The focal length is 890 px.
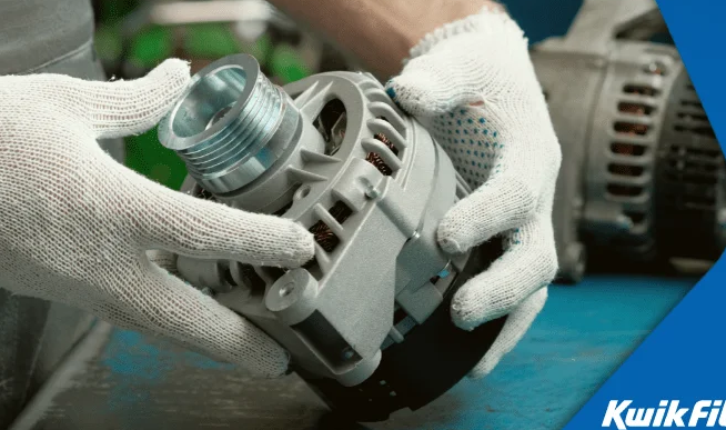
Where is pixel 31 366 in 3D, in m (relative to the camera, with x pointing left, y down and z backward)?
(0.40, 0.18, -1.08)

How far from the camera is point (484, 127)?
0.98 metres

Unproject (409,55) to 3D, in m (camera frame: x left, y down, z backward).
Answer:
(-0.06, -0.20, -1.12)

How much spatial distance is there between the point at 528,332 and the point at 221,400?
16.2 inches

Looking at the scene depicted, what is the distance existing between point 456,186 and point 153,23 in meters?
1.92

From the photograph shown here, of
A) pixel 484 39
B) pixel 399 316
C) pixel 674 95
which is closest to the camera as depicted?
pixel 399 316

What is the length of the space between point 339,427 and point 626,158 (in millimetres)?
784

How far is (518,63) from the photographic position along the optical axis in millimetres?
1038

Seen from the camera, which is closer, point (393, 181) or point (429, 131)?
point (393, 181)

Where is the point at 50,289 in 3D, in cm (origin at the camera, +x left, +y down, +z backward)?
(27, 6, -77)

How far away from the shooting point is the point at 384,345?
2.71 feet

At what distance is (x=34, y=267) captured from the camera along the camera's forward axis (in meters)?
0.73

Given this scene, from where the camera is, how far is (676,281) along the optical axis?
144 cm

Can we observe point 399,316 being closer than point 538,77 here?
Yes

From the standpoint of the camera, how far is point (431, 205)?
808 mm

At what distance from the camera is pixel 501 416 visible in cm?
92

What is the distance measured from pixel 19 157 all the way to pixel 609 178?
1.04m

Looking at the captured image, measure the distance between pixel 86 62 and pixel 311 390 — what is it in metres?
0.47

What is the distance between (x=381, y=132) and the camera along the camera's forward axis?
0.80 metres

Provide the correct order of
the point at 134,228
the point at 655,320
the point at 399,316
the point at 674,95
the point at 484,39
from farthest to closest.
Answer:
1. the point at 674,95
2. the point at 655,320
3. the point at 484,39
4. the point at 399,316
5. the point at 134,228

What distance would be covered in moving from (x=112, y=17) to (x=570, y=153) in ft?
5.47

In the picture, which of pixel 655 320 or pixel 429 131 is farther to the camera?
pixel 655 320

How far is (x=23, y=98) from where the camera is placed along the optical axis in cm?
71
